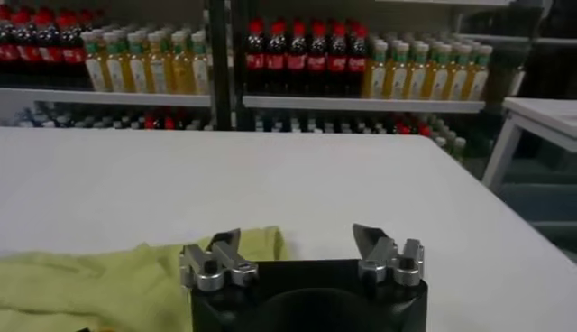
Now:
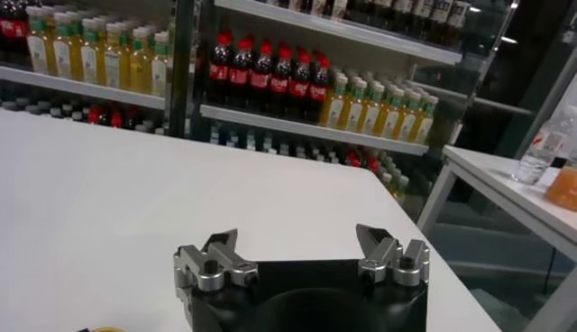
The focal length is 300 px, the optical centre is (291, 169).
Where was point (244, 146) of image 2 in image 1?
[289, 130]
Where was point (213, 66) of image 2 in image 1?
[249, 56]
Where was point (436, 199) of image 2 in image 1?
[500, 158]
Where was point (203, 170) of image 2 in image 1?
[260, 159]
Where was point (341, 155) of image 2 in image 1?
[388, 125]
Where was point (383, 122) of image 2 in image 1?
[431, 83]
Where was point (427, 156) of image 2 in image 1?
[485, 112]
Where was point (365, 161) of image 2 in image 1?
[415, 127]
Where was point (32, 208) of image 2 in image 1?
[125, 211]
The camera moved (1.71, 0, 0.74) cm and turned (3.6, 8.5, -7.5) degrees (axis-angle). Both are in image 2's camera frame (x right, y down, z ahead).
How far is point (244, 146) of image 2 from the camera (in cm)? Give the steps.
In image 1: (289, 130)
Lens distortion: small
Corrected for the turn = (289, 130) rotated by (-3.6, -8.5, 7.5) degrees = (248, 146)
Disparity in x = 248 - 244 = 4 px, too small to triangulate
Estimated depth ≈ 120.1 cm
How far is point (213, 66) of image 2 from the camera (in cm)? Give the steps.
In image 1: (249, 56)
Lens distortion: small
Corrected for the turn = (249, 56) rotated by (-3.6, -8.5, 7.5) degrees = (218, 67)
Disparity in x = 218 - 213 = 5 px, too small to triangulate
Estimated depth ≈ 99.4 cm
